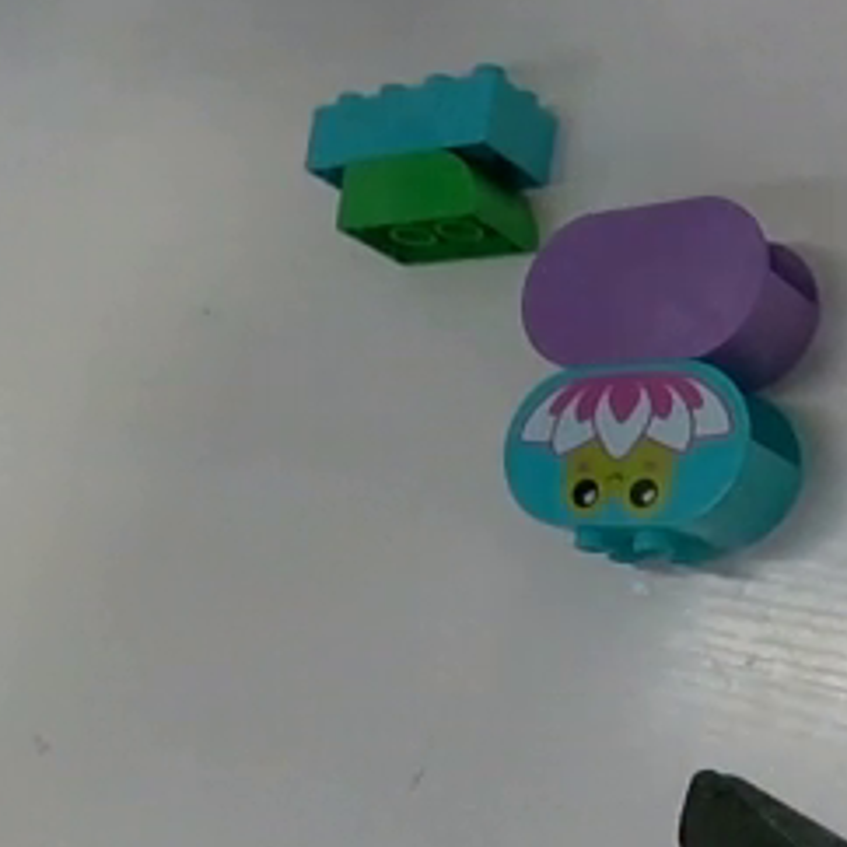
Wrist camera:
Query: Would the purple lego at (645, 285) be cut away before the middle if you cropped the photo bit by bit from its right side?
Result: yes
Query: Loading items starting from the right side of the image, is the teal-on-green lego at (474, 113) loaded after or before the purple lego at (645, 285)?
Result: after
